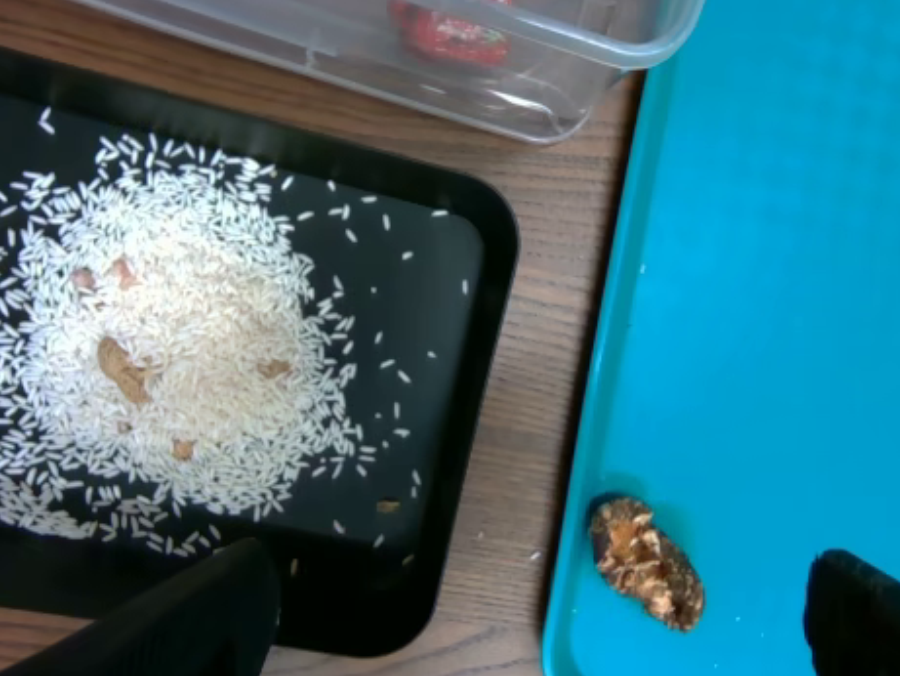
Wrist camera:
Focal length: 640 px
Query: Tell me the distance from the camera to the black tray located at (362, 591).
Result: 0.271 metres
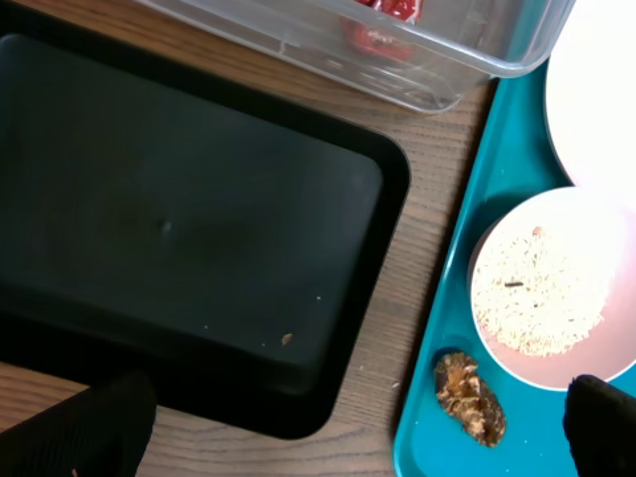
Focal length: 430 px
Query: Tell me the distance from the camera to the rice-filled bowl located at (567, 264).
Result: 0.277 metres
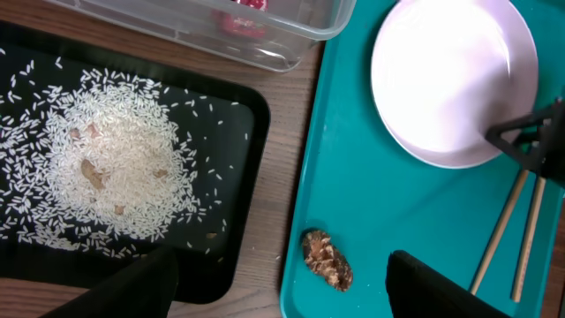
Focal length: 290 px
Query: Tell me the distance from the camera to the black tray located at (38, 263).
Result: 0.245 metres
